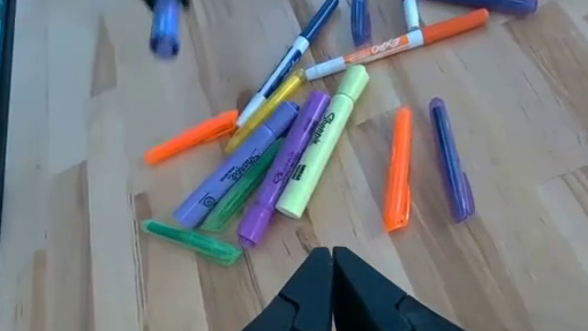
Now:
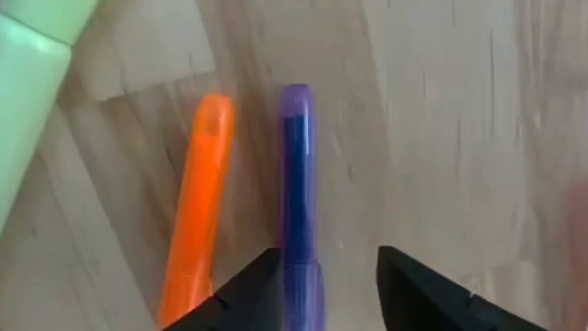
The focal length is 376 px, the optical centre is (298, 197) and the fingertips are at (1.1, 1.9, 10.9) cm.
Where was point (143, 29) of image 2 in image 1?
[374, 98]
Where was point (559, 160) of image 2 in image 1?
out of view
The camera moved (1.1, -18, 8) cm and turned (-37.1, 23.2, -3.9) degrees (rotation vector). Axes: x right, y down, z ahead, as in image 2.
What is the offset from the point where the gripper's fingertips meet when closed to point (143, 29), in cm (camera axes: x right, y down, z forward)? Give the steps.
In image 1: (374, 98)
Lens distortion: small
Corrected for the turn = (374, 98) rotated by (37.1, -23.2, 3.9) degrees = (234, -279)
Parallax in y = -279 - 29 = -308 px
Pixels from centre = -279 - 197 = -476 px
Depth = (focal length * move down - pixels from centre * move ahead) / parallax = (376 * (-18) - (-476) * 8) / (-308) = (-6768 - (-3808)) / (-308) = -2960 / (-308) = 9.6 cm
Right of the camera = (x - centre x) * depth / focal length = (143 - 298) * 9.6 / 376 = -4.0 cm
Down from the camera = (y - centre y) * depth / focal length = (29 - 197) * 9.6 / 376 = -4.3 cm
From the fingertips = (right, down, depth) - fingertips = (-4.0, -4.3, 9.6) - (1.1, 1.9, 10.9) = (-5.1, -6.2, -1.3) cm
Between the fingers? no
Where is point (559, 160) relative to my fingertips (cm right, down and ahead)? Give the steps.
In image 1: out of view, so can't triangulate
Estimated depth ≈ 12.4 cm
Right of the camera = (x - centre x) * depth / focal length = (559 - 298) * 12.4 / 376 = 8.6 cm
Down from the camera = (y - centre y) * depth / focal length = (160 - 197) * 12.4 / 376 = -1.2 cm
From the fingertips = (right, down, depth) - fingertips = (8.6, -1.2, 12.4) - (1.1, 1.9, 10.9) = (7.5, -3.1, 1.5) cm
Between the fingers? no
